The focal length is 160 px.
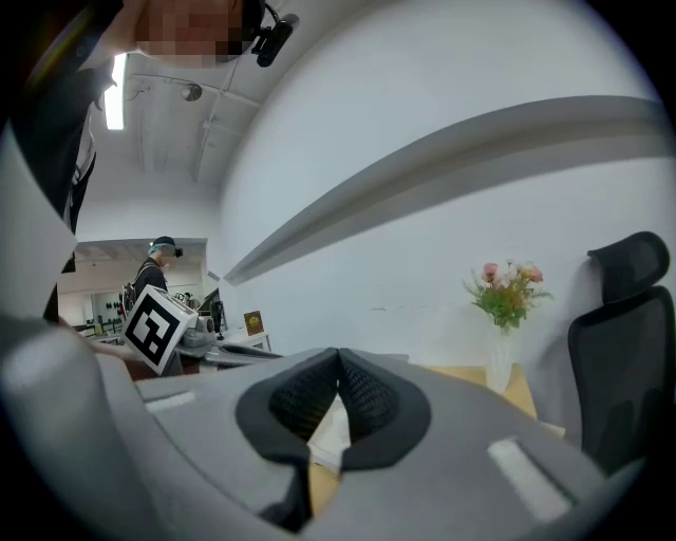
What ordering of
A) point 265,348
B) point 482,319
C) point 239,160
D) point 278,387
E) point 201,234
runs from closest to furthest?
point 278,387 < point 482,319 < point 265,348 < point 239,160 < point 201,234

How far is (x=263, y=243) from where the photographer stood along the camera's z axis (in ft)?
3.439

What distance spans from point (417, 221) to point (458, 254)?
0.615ft

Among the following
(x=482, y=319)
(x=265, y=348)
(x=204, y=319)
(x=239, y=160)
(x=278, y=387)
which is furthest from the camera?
(x=239, y=160)

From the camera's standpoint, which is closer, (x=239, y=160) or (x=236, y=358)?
(x=236, y=358)

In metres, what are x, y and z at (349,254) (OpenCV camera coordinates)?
(0.049, -0.066, 0.755)

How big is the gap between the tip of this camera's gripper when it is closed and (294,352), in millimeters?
1229

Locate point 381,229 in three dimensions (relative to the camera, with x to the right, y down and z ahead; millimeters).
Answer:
(179, -159, 641)

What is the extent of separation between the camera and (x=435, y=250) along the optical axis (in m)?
0.510

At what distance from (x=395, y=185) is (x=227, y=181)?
8.074 ft

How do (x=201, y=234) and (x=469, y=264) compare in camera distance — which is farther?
(x=201, y=234)

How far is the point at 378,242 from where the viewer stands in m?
0.653

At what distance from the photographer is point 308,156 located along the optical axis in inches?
26.38

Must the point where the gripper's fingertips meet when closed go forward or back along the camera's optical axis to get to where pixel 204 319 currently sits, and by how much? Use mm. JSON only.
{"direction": "forward", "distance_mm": 55}

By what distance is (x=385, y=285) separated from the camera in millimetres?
643

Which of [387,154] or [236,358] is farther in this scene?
[387,154]

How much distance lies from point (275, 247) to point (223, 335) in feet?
4.334

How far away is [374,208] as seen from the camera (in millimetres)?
658

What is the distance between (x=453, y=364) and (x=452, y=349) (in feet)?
0.207

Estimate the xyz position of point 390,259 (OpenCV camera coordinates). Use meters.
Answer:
(0.207, -0.035, 0.624)

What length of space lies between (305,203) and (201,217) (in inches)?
101.83

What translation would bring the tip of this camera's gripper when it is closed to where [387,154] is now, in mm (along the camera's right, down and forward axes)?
(159, -410, 323)

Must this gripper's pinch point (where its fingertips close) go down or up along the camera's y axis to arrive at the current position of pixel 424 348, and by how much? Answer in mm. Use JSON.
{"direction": "down", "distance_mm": 257}

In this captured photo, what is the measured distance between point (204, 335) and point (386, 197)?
2.300ft

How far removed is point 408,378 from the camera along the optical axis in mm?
62

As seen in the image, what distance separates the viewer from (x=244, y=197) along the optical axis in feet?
4.222

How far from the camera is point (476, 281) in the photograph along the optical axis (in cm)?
42.3
